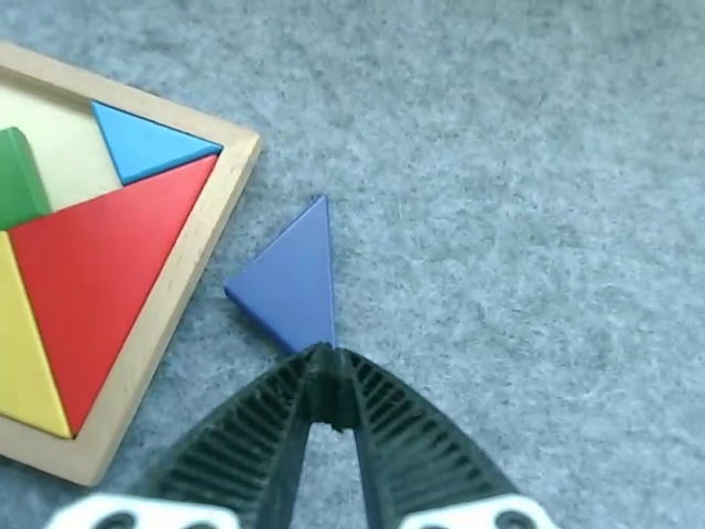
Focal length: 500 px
how far is it point column 473, row 182 to the blue triangle at column 292, row 285
Answer in metres. 0.079 meters
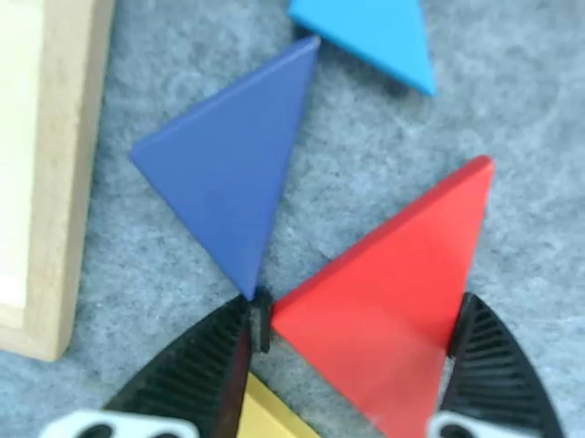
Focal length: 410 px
how far is it the red triangle at column 394, row 284 to point column 498, row 184
Answer in metres. 0.036 meters
